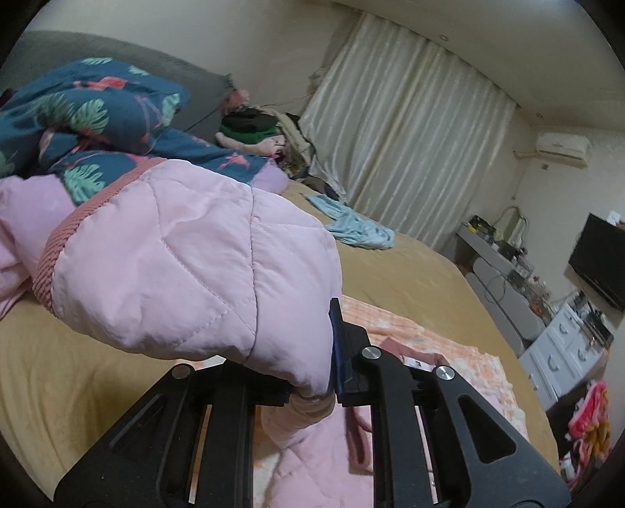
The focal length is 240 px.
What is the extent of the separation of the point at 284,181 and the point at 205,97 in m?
0.929

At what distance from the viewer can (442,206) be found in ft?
8.488

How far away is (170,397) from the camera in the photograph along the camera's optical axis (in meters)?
0.052

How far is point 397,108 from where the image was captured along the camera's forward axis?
2.217 metres

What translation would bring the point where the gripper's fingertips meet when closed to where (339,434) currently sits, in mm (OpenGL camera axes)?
(41, -241, -148)

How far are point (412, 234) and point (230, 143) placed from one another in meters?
2.273

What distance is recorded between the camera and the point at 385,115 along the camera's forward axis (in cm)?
227.2

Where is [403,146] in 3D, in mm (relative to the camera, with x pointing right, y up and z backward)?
(1032, 1150, -2397)

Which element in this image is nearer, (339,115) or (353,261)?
(353,261)

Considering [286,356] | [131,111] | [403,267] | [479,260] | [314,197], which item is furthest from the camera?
[479,260]

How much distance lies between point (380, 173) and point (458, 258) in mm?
1486

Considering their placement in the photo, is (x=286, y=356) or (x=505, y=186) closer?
(x=286, y=356)

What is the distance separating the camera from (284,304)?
0.069m

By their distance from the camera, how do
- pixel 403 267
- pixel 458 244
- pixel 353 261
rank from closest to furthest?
pixel 353 261 → pixel 403 267 → pixel 458 244

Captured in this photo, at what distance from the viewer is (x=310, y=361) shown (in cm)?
6.7

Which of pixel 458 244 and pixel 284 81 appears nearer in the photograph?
pixel 284 81

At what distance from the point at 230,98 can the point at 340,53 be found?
4.720ft

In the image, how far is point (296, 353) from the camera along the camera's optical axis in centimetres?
6.5

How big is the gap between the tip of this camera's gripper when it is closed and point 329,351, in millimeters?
55

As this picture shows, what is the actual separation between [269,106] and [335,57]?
3.192 ft

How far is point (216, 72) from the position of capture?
1530 mm

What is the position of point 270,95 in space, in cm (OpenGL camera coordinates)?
(-49.7, 181.9, -241.8)

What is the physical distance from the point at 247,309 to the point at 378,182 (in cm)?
278.2

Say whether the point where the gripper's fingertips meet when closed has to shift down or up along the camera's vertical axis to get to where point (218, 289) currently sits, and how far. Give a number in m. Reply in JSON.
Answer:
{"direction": "up", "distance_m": 0.024}

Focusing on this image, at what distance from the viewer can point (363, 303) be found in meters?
0.723

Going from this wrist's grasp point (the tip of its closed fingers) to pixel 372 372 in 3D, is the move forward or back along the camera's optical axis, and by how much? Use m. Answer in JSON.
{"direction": "back", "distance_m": 0.061}

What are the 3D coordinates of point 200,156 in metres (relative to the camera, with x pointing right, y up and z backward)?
(-0.436, 0.359, -0.819)
